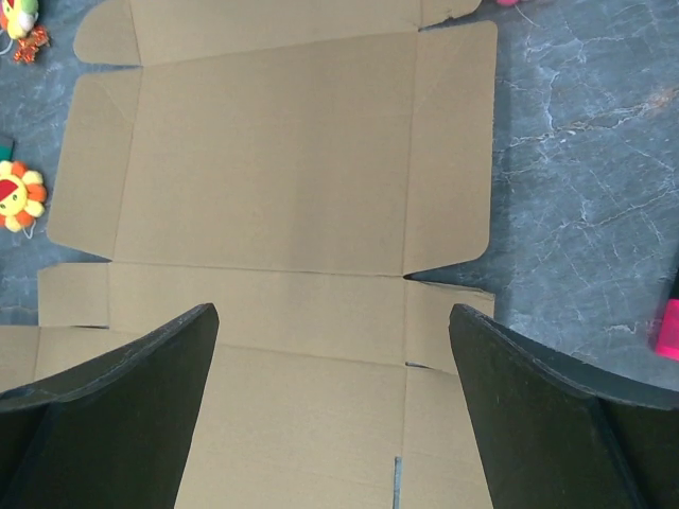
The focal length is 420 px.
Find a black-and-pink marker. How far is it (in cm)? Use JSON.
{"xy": [668, 339], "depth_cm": 23.1}
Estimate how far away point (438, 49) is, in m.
0.295
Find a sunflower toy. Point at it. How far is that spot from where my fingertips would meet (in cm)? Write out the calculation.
Where the fingertips would meet: pixel (332, 313), depth: about 14.9 cm
Sunflower toy: pixel (22, 191), depth: about 38.6 cm
Ahead = object depth - fingertip depth = 38.6 - 14.9 = 23.7 cm
Right of the fingertips: about -29.4 cm
Down from the fingertips: about -8.1 cm
Straight-line distance = sqrt(ahead^2 + right^2 + down^2) = sqrt(23.7^2 + (-29.4)^2 + (-8.1)^2) = 38.6 cm
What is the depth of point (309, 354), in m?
0.298
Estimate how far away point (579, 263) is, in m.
0.253
